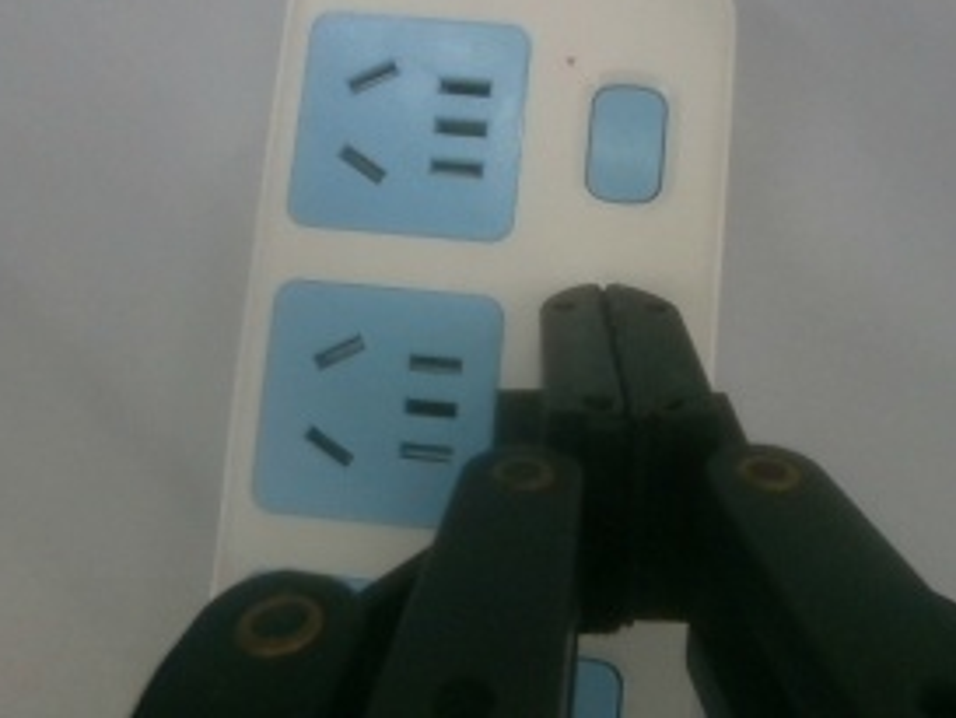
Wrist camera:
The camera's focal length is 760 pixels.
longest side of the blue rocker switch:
0.018 m.
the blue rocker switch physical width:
0.011 m.
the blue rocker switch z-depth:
0.115 m.
